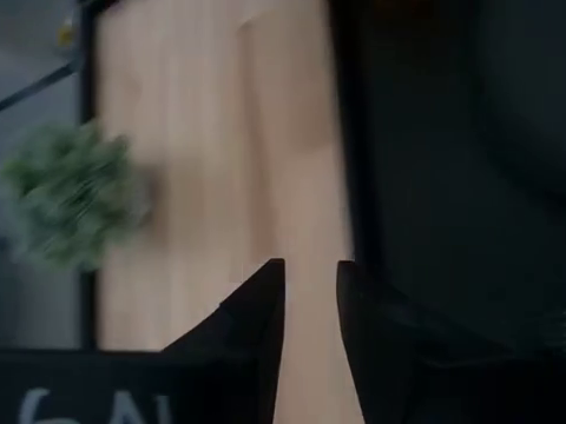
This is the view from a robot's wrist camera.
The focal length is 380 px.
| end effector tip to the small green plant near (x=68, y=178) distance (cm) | 31 |
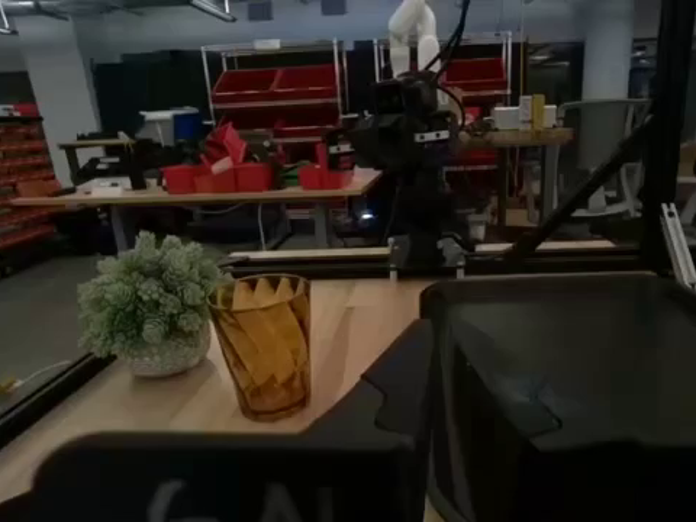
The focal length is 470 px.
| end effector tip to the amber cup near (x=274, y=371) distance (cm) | 34 |
